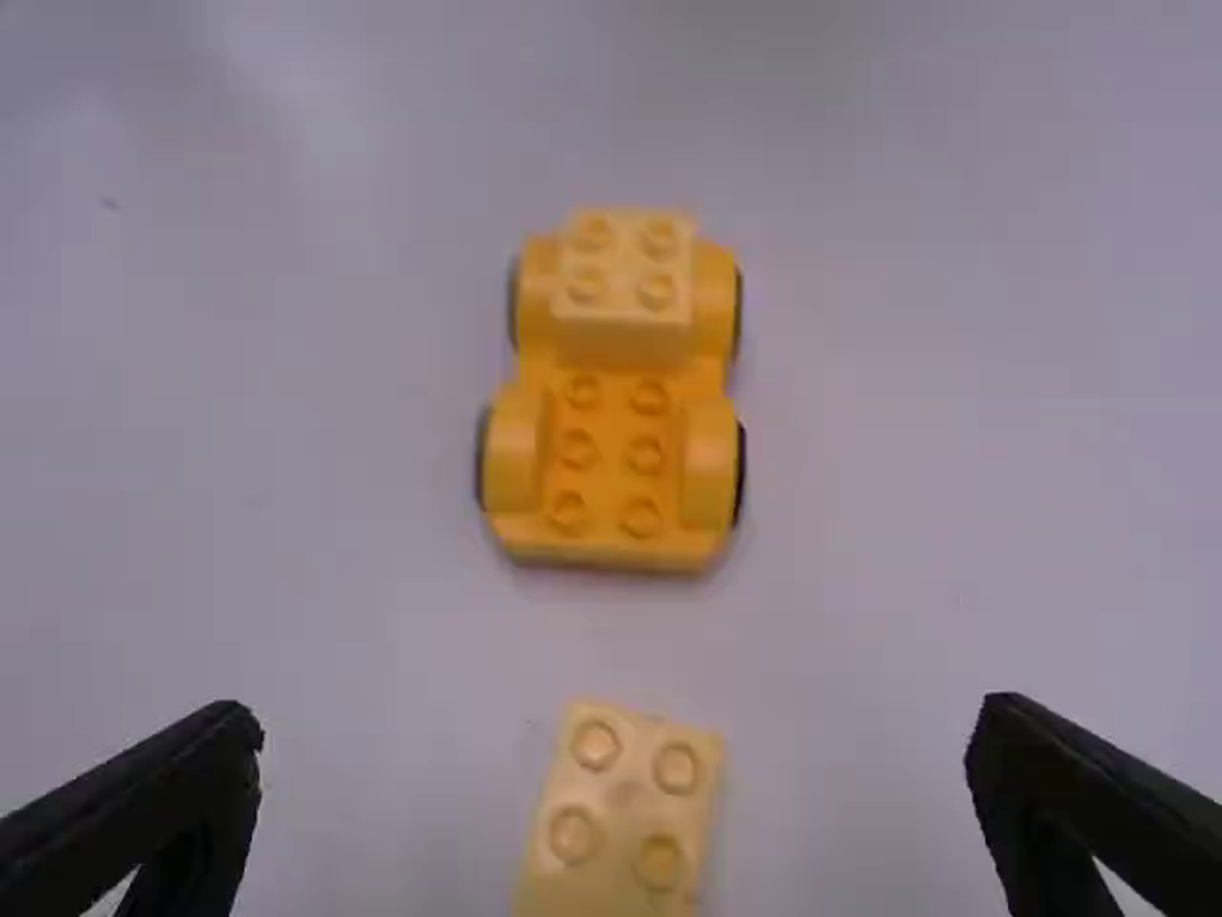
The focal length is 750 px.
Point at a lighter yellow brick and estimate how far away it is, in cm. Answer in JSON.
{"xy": [625, 287], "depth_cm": 17.8}
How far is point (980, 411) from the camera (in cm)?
20.6
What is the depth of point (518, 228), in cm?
23.7
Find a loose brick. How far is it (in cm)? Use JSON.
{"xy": [621, 812], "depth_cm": 14.0}
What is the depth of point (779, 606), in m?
0.180
